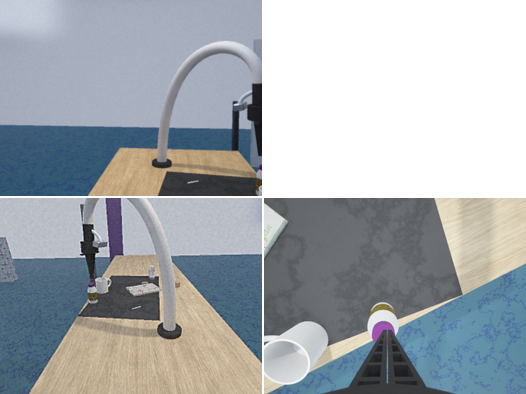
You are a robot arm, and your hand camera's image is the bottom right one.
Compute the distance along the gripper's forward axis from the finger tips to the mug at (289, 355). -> 105 mm
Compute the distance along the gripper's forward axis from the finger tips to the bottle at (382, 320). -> 46 mm
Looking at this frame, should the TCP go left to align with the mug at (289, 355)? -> Yes
